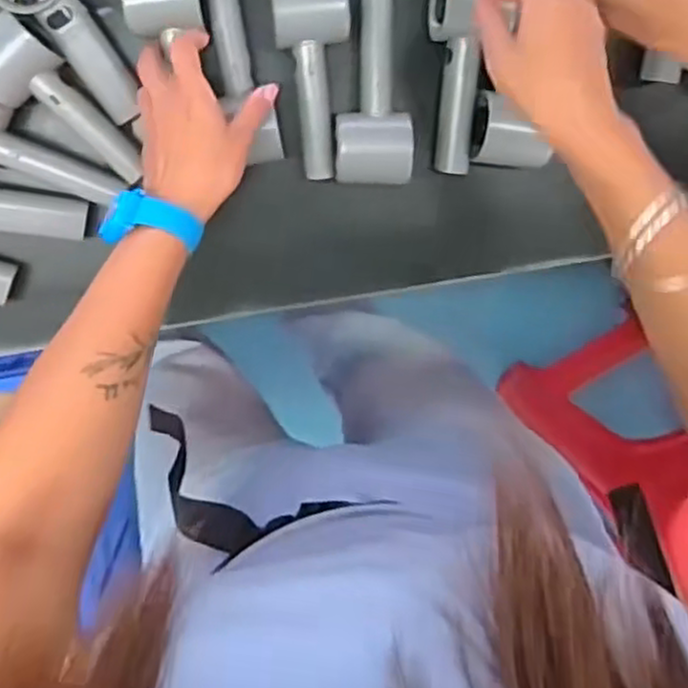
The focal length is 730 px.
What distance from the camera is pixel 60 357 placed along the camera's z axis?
394mm

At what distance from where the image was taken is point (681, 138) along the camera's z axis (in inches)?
23.87

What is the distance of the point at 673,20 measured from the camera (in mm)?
449

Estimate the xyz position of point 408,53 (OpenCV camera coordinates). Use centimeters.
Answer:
(5.5, -24.9, 58.9)

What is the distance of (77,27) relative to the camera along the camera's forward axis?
1.628 ft

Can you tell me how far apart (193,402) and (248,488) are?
0.273 metres

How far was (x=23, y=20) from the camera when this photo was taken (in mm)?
483

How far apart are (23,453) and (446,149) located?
374 mm

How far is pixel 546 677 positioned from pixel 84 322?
0.943 ft

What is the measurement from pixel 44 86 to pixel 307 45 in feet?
0.658

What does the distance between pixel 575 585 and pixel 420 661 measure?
0.163 feet

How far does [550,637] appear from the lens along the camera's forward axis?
0.228m

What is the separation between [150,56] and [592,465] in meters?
0.902

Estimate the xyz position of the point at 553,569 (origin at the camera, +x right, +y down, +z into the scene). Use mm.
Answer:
(60, 61, 240)

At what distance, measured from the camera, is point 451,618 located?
0.814ft

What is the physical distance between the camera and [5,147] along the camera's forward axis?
0.515 m

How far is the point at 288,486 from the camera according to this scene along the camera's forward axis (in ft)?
1.623

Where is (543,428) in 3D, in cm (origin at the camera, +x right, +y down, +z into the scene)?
(31.0, 11.5, 124.6)
